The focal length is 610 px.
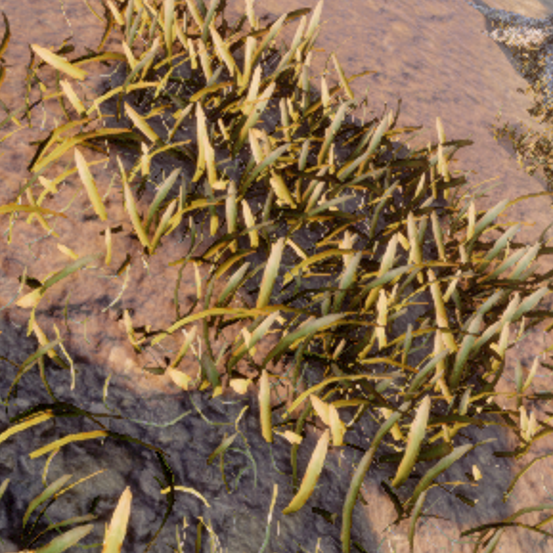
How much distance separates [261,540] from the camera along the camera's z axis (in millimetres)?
3858

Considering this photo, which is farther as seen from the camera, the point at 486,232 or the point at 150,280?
the point at 486,232

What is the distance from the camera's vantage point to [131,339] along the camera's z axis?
3.88 m

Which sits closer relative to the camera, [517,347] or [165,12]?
[165,12]

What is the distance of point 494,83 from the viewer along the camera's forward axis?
11129 mm

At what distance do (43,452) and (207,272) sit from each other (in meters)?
1.97

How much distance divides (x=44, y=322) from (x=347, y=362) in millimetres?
2461

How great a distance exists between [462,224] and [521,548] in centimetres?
367

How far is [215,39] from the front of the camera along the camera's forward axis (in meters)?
6.06

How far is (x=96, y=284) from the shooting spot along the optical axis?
4.21 m

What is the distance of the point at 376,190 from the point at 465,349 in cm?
180

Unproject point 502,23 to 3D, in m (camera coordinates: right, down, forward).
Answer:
(4.71, -5.39, 13.13)

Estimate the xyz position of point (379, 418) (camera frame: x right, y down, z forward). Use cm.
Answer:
(77, 107, 494)

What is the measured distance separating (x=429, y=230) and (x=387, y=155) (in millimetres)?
1138

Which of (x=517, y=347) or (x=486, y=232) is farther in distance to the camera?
(x=486, y=232)

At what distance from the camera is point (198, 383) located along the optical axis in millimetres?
4233

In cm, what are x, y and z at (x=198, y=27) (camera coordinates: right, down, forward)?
(-93, -290, 685)

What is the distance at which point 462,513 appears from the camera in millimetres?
4875

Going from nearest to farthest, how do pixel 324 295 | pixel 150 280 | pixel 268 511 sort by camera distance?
pixel 268 511, pixel 150 280, pixel 324 295

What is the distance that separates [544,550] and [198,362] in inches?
122

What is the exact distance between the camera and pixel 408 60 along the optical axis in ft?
32.1

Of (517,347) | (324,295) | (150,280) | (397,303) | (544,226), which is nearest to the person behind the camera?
(150,280)

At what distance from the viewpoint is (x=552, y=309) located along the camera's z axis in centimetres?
675
